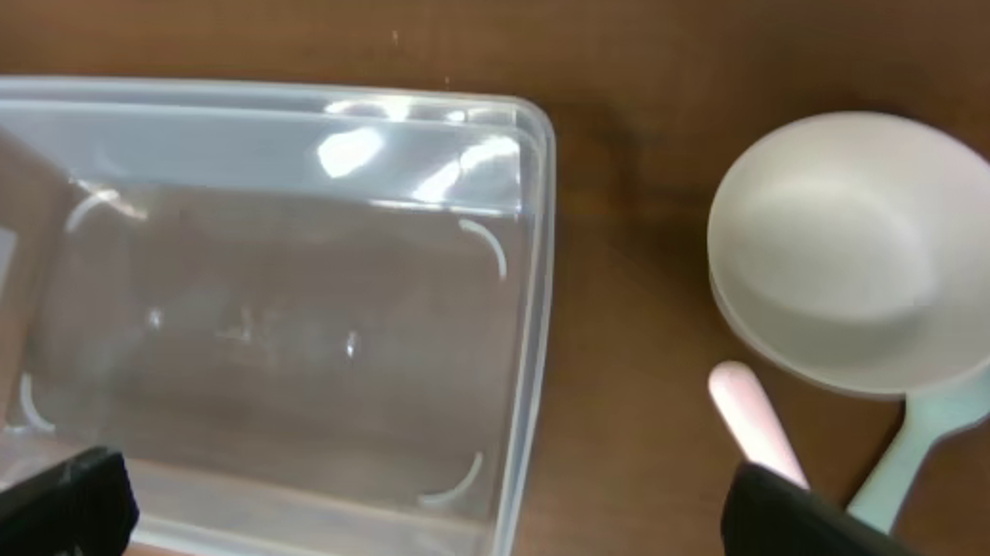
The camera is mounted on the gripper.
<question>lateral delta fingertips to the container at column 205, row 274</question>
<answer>It comes to 12.5 centimeters left.</answer>
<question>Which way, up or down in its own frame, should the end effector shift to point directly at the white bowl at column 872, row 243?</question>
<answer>You'd move down.</answer>
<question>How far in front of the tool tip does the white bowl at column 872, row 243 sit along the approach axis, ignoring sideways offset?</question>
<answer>That'd be 20.6 centimeters.</answer>
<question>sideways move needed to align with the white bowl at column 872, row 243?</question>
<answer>Best guess: 21.7 centimeters right.</answer>
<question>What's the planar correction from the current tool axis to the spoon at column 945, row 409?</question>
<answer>Shift 22.8 centimeters right and 9.1 centimeters down.</answer>
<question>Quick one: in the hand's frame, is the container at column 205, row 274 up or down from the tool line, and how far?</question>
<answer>Go 7.5 centimeters down.</answer>
